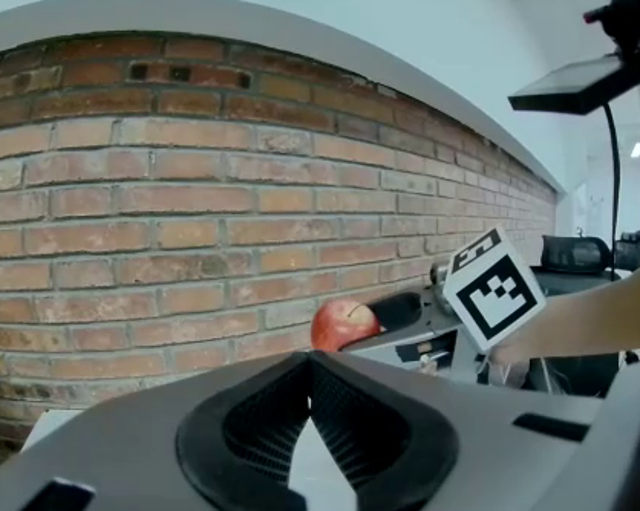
Query: what depth is the surface at [484, 156] at
Answer in meters. A rough figure will do.
Result: 0.80 meters
Query: please estimate depth for the surface at [354, 45]
Answer in meters. A rough figure will do.
Result: 0.32 meters
Query: Estimate the distance between the camera and the surface at [351, 250]. Answer in meters. A rough figure will do.
Result: 0.52 meters
Query: Guess how far the surface at [291, 45] is from the lens. Answer in meters. A rough figure will do.
Result: 0.32 meters
Query: Let me know the depth of the surface at [406, 240]. Answer in meters. A rough figure will do.
Result: 0.60 meters
Query: Estimate depth: the surface at [461, 352]. Answer in meters. A rough figure will do.
Result: 0.17 meters
Query: please estimate depth for the surface at [120, 149]
Answer in meters. A rough figure will do.
Result: 0.27 meters
Query: What distance separates the surface at [351, 250] from the surface at [120, 149] in meters? A rough figure will do.
Result: 0.48 meters
